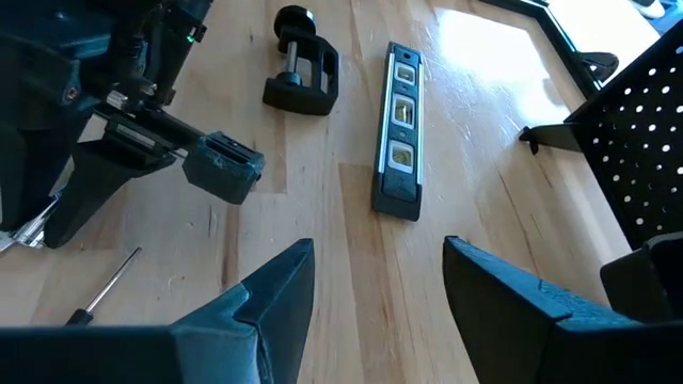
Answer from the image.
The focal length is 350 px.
Q: How far into the scene is the dark level @ <397, 127>, counting from the camera?
A: about 12.5 in
Q: How far into the scene is the point at <406, 272>, counting from the camera?
A: about 10.2 in
Q: How far into the scene is the point at <349, 64>, counting from the camera?
A: about 14.4 in
